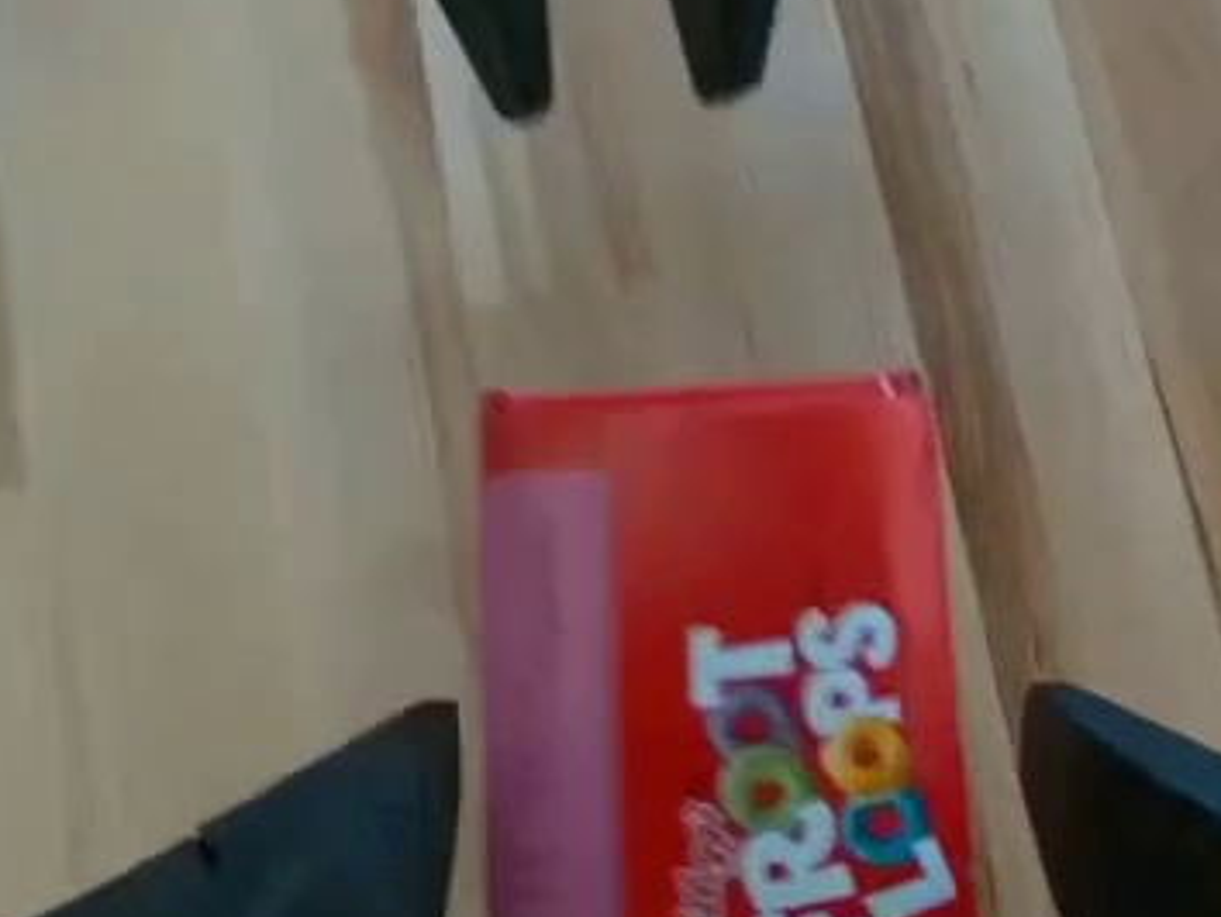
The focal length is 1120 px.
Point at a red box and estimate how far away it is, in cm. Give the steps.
Location: (729, 791)
Opposite edges: (490, 777), (959, 765)
Size in the image = sqrt((959 - 490)^2 + (777 - 765)^2) = 469 px
True size ≈ 4.2 cm
Depth = focal length * true size / size in the image = 1120 * 4.2 / 469 = 10.0 cm
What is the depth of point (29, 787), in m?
0.216
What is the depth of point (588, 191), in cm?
23.1
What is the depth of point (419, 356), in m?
0.226
